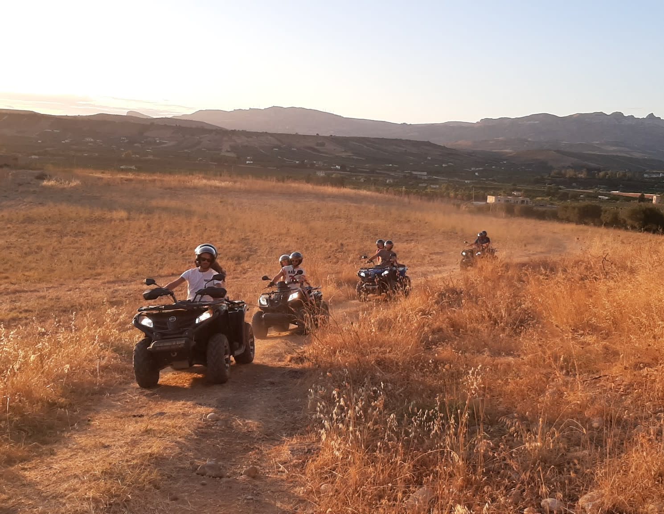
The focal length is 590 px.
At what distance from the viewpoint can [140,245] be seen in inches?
1164

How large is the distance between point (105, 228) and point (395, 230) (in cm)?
1695

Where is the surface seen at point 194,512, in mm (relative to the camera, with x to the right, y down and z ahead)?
(-995, 1849, 4293)

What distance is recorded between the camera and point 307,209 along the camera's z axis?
42.9 meters

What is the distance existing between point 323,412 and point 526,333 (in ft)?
11.6

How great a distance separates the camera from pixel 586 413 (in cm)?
527

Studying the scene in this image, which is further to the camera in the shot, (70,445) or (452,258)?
(452,258)

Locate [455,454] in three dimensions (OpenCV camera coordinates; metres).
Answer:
(0.94, 1.49, 4.49)

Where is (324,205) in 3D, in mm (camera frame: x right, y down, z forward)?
(-589, -3920, 44812)

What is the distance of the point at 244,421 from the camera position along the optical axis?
6.09 m

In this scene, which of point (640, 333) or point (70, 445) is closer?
point (70, 445)

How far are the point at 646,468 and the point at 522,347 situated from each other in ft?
11.1

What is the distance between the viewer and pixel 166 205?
1622 inches

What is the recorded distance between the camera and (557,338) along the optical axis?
24.2ft

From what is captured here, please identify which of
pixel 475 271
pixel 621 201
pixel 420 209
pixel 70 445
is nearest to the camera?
pixel 70 445

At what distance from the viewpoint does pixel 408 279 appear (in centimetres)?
1454

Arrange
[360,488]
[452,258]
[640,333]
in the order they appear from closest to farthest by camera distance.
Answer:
[360,488] < [640,333] < [452,258]

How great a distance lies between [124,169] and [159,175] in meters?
11.9

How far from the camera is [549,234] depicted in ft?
116

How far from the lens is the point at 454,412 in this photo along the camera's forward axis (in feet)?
18.1

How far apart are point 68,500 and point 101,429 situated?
1618 millimetres

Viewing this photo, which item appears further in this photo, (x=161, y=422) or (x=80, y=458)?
(x=161, y=422)

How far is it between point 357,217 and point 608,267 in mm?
29491
